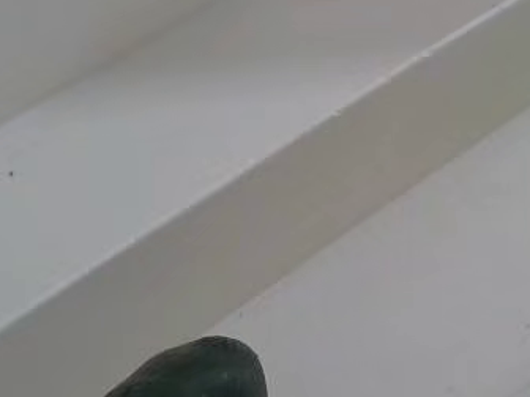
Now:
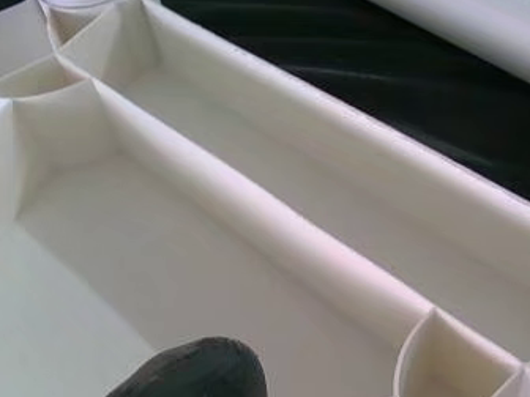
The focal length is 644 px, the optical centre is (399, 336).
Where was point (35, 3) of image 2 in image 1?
out of view
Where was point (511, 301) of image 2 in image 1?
out of view
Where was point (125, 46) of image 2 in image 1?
out of view
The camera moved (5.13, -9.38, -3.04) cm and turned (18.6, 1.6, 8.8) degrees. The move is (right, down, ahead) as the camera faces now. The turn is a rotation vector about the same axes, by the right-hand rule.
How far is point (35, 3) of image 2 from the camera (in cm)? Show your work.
Match in image 1: out of view, so can't triangulate
Estimated depth ~ 29.3 cm
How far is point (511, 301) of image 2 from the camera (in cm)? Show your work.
Match in image 1: out of view, so can't triangulate
Estimated depth ~ 21.5 cm
